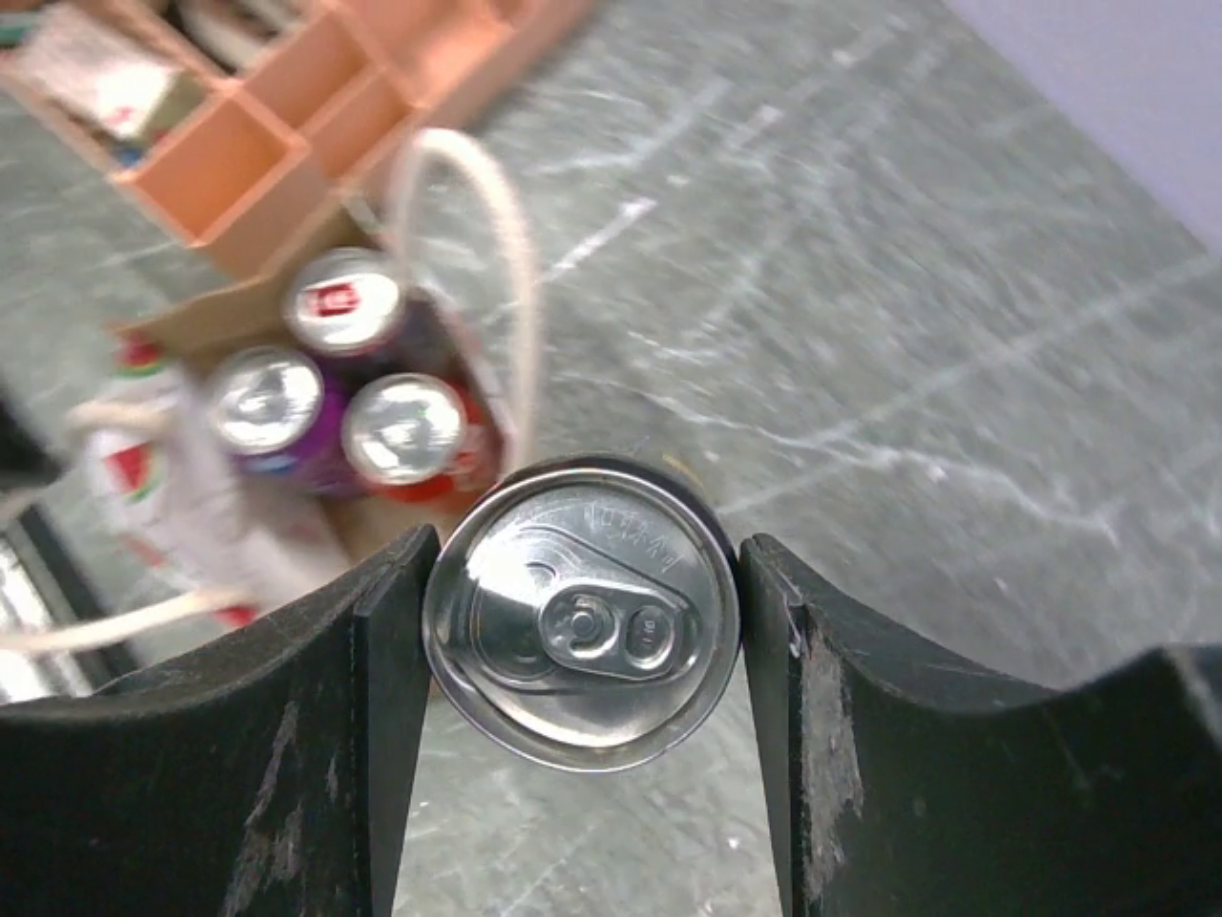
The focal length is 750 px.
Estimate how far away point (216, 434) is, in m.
0.364
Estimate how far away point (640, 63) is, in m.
0.537
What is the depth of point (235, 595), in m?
0.347
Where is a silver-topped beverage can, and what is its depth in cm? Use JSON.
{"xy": [371, 325], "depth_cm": 34.9}
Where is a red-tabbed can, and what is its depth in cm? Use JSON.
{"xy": [417, 438], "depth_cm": 35.5}
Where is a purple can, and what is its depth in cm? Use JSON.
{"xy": [273, 405], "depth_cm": 35.9}
